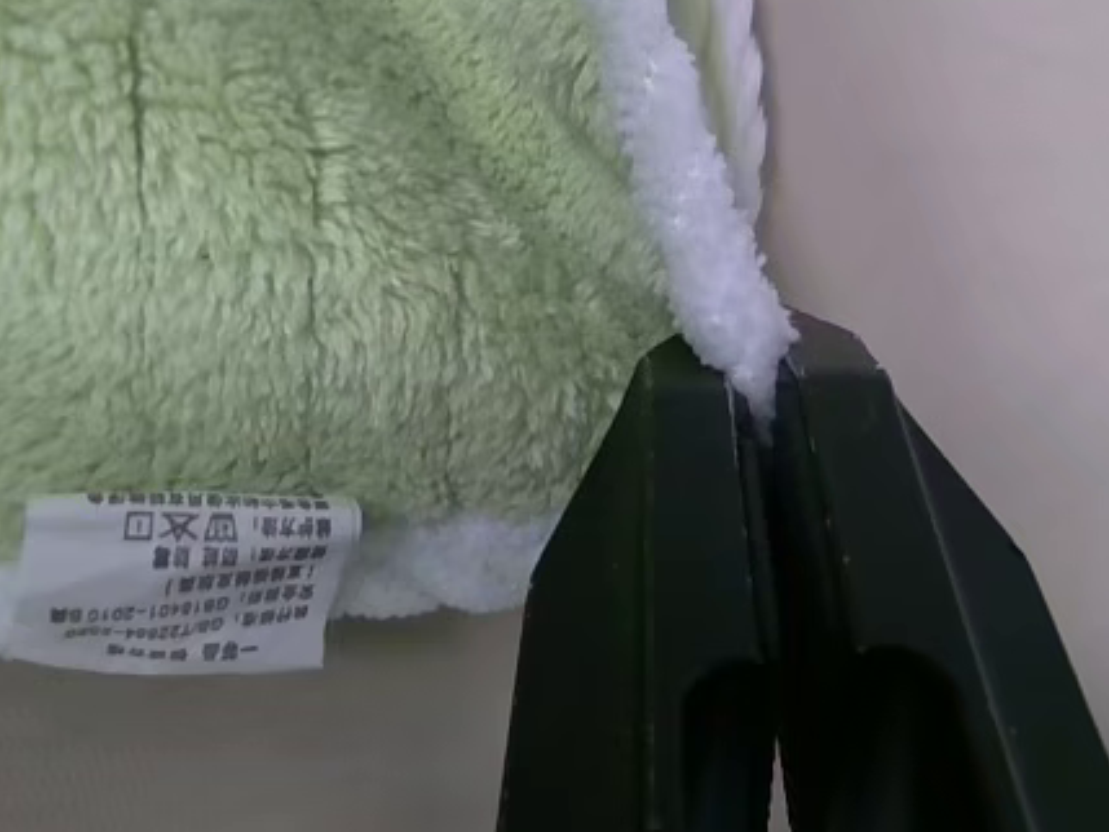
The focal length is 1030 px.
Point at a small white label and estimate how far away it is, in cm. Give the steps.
Location: (174, 582)
Edge pixels: (19, 582), (337, 582)
Size in the image = 337 - 19 = 318 px
Physical size ≈ 2.4 cm
Distance from the camera = focal length * physical size / size in the image = 1030 * 2.4 / 318 = 7.8 cm
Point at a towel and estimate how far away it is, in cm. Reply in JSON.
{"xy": [288, 151], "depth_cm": 8.8}
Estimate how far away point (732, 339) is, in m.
0.08
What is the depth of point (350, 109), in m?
0.09
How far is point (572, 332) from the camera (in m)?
0.09
